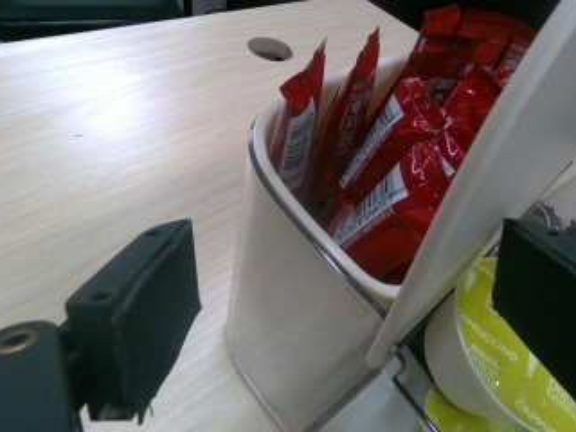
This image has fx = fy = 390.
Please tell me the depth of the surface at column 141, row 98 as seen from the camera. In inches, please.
12.7 inches
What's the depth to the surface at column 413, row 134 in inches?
4.3 inches
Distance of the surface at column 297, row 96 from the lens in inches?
3.8 inches
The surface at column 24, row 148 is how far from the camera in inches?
10.5 inches
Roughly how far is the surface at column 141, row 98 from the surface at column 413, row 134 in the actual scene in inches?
10.8 inches
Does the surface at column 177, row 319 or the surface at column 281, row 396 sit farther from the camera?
the surface at column 281, row 396
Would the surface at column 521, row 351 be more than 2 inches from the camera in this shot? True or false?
true
